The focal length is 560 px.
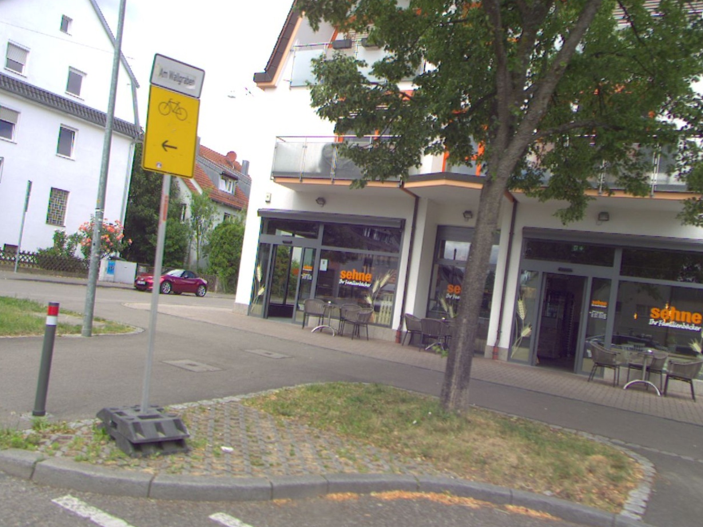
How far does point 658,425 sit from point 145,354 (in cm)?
715

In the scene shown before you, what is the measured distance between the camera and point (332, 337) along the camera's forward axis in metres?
13.7

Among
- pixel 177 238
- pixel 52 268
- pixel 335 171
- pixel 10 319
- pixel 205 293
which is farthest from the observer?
pixel 177 238

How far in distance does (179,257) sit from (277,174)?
24.6 m

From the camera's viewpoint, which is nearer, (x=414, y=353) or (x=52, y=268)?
(x=414, y=353)

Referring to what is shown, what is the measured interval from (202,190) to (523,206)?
30.9 metres

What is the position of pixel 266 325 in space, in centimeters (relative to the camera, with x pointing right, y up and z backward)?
(-213, -151, -1424)

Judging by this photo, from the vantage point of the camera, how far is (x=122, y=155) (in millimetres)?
31363

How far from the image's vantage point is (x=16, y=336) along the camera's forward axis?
8367 millimetres

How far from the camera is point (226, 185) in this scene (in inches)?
1706

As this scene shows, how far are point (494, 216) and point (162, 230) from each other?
111 feet

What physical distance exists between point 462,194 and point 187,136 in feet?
31.6

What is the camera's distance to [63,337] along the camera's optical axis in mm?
8756

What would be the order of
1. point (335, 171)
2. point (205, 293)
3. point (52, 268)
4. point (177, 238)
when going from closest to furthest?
point (335, 171) < point (52, 268) < point (205, 293) < point (177, 238)

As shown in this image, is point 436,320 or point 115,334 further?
point 436,320

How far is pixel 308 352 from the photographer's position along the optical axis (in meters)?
10.3

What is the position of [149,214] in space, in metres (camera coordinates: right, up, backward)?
(-13.18, 3.04, -37.30)

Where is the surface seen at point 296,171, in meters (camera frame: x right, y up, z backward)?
(-1.43, 2.33, -14.95)

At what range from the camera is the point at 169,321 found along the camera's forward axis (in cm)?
1242

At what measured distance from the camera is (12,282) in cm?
2047

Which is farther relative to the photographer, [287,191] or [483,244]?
[287,191]

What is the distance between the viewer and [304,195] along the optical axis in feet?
53.1

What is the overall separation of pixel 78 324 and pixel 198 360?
11.1 feet
